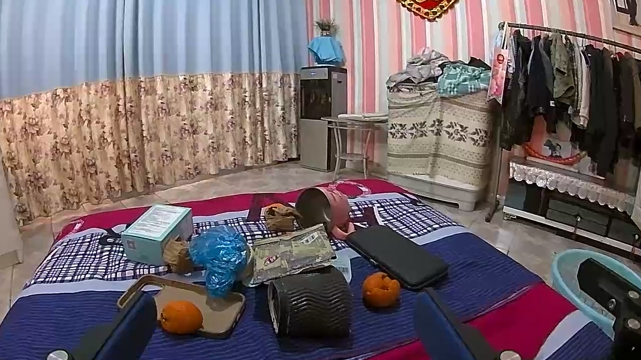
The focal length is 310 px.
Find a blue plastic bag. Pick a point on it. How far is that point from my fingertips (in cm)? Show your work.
Where the fingertips would meet: at (282, 287), depth ≈ 13.1 cm
Blue plastic bag: at (219, 250), depth ≈ 37.0 cm
Forward = object depth - fingertip depth = 37.0 - 13.1 = 23.9 cm
Right of the fingertips ≈ -7.5 cm
Down from the fingertips ≈ 1.8 cm
Total distance = √(forward² + right² + down²) = √(23.9² + (-7.5)² + 1.8²) = 25.1 cm
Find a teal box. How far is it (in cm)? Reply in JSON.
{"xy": [163, 223], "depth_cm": 44.5}
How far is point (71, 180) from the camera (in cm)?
193.5
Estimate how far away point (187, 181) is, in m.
2.658
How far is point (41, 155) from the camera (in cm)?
172.3
